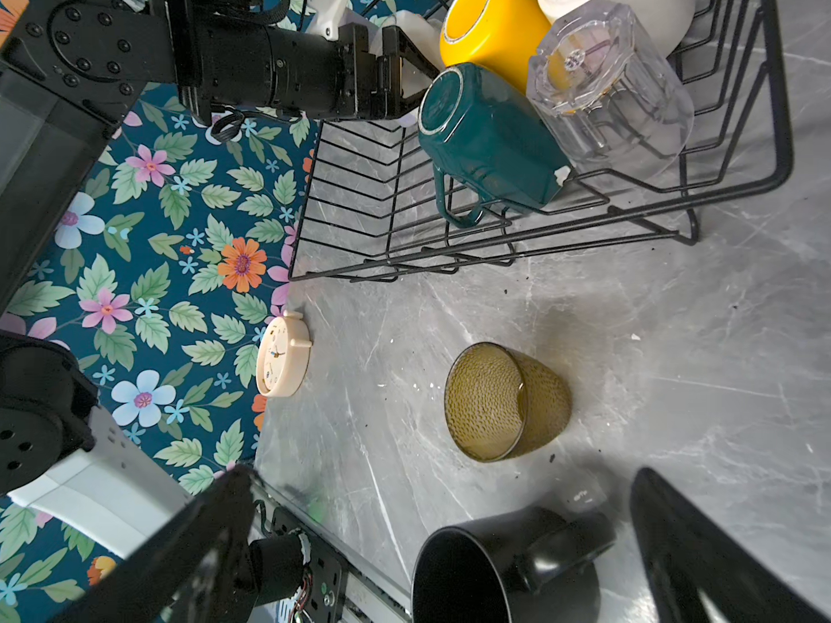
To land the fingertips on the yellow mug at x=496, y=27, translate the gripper 0.05 metres to the right, 0.11 metres up and 0.26 metres forward.
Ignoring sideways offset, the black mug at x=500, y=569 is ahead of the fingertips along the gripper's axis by 0.06 metres.
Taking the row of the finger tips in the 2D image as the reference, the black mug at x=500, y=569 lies below it.
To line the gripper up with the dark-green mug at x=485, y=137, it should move 0.04 metres to the right and 0.04 metres up.
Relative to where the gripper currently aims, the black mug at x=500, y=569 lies 0.04 metres to the right and 0.14 metres down.
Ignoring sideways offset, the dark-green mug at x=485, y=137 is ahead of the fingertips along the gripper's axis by 0.21 metres.
